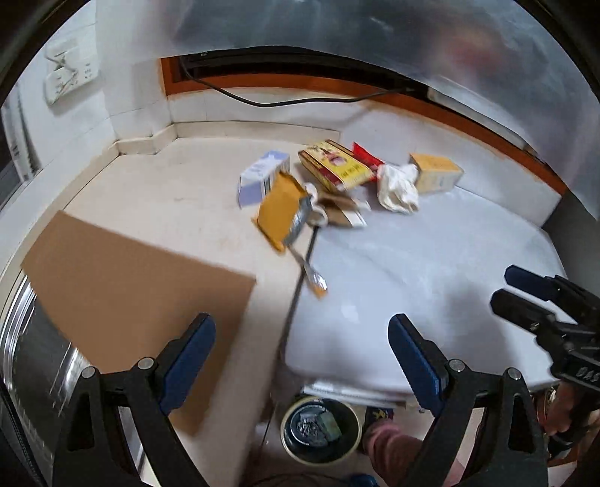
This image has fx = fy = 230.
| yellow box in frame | Y. |
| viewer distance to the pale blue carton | 29.2 cm. |
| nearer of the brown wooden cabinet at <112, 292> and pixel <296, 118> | Not visible. |
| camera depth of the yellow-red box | 26.0 cm. |
